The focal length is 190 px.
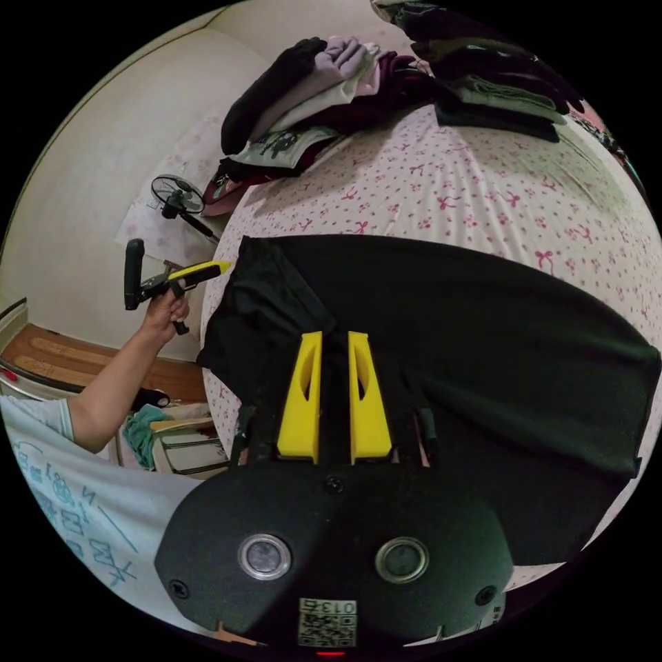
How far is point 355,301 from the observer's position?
0.668 feet

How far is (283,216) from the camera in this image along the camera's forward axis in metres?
0.328

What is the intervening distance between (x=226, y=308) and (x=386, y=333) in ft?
0.986

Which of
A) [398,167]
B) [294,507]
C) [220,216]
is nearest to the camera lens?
[294,507]

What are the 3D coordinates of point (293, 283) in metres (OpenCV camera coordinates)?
(-0.050, -0.069, 0.243)

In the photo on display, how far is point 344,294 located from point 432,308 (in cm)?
9.6

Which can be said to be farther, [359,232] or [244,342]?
[244,342]

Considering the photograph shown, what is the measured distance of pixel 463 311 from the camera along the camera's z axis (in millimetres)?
144

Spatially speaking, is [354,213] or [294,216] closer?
[354,213]

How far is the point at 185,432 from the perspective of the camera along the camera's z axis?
547mm

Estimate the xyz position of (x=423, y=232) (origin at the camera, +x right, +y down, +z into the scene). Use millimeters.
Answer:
(100, -112, 179)

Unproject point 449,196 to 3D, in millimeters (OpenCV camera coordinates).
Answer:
(139, -165, 168)

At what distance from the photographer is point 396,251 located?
0.186 m

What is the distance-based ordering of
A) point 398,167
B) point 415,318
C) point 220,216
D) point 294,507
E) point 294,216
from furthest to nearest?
point 220,216 → point 294,216 → point 398,167 → point 415,318 → point 294,507

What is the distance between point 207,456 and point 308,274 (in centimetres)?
69.3

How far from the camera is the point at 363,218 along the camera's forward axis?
0.225m

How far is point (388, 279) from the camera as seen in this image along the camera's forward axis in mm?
187

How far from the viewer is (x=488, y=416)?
0.373 ft

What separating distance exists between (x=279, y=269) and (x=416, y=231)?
0.187m

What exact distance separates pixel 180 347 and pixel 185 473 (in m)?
1.347

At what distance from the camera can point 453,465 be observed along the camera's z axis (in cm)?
12.0

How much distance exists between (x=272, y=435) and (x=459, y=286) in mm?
180
